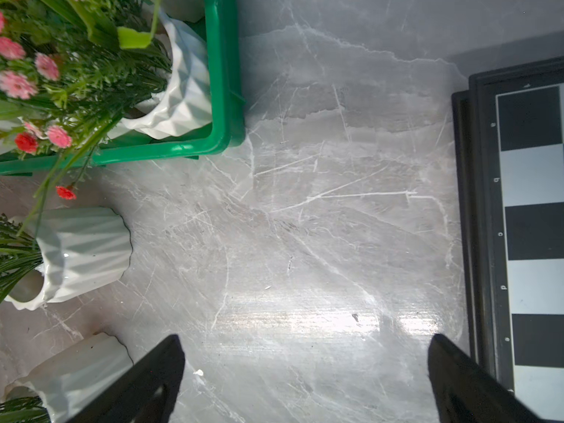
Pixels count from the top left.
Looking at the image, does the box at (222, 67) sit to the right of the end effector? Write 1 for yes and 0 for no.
0
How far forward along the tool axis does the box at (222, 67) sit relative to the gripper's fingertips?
Looks like 15.3 cm.
